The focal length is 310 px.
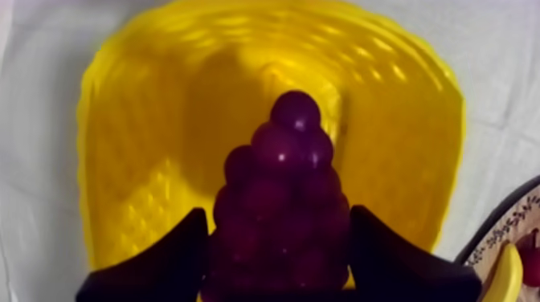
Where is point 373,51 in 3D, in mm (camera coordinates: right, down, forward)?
(59, -58, 164)

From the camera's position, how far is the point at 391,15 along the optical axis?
0.224 metres

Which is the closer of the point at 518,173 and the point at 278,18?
the point at 278,18

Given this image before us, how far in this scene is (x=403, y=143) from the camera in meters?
0.178

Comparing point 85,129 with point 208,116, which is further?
point 208,116

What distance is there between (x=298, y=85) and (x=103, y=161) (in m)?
0.151

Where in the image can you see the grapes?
[281, 201]

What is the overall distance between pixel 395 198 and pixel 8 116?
372mm

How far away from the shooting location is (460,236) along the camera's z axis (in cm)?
26.8

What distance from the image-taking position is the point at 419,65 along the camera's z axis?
14.1 centimetres

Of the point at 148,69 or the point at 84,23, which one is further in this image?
the point at 84,23

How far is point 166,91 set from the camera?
0.681ft

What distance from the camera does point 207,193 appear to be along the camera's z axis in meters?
0.255

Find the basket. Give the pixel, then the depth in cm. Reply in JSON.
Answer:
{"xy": [153, 160], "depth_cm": 21.6}

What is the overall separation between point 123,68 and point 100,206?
0.076m

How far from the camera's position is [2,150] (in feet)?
0.827

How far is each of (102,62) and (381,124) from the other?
173mm

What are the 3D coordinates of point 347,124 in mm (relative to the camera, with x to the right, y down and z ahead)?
(61, -23, 240)

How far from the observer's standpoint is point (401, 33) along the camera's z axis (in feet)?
0.414
